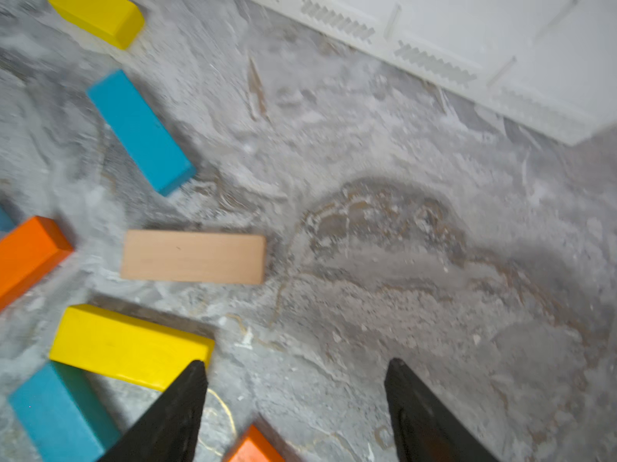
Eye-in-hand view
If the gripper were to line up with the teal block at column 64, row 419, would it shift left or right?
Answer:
left
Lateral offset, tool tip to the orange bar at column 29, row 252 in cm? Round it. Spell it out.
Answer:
left seventeen centimetres
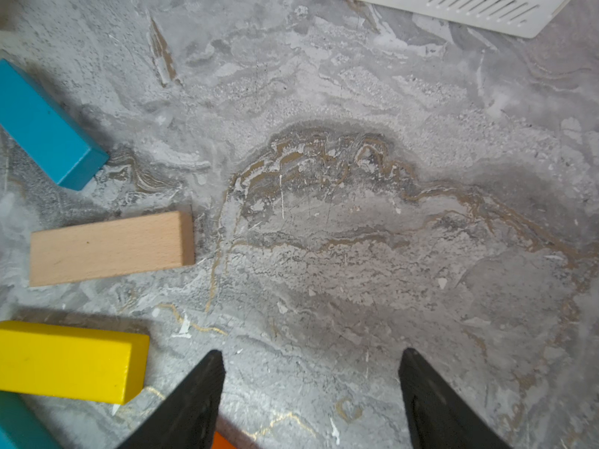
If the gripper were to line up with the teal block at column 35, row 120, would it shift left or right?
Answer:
left
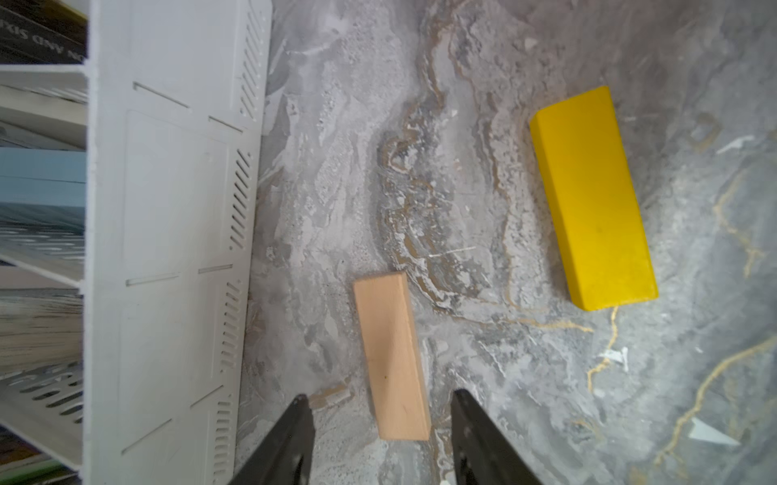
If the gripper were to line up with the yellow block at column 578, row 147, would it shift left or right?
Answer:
right
